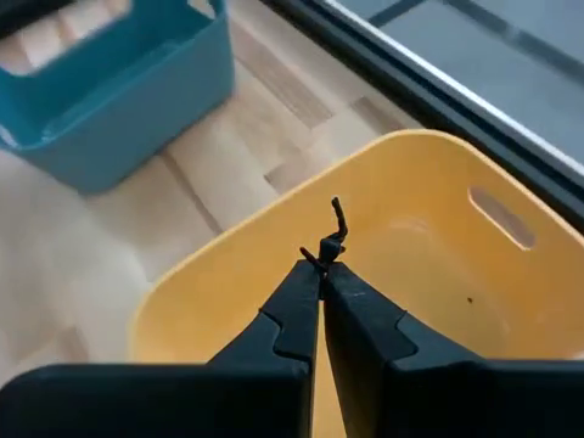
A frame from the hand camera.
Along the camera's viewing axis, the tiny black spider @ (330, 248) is 0.111 metres out.
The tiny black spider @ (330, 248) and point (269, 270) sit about 0.077 metres from each other.
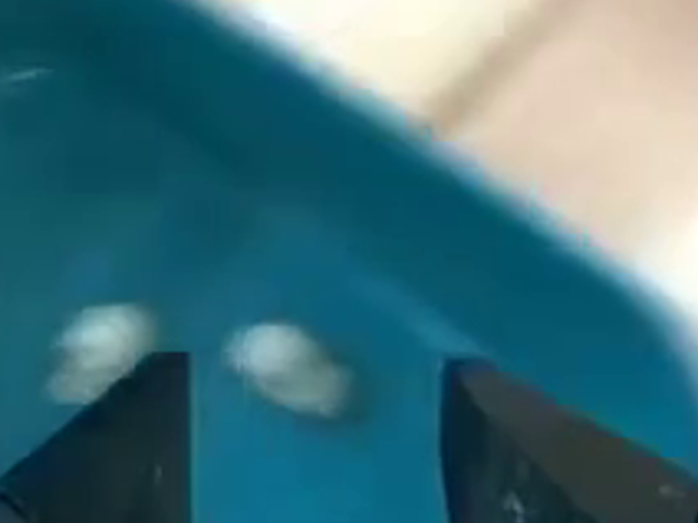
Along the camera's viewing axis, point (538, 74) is 0.204 metres out.
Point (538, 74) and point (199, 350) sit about 0.082 metres from each other.
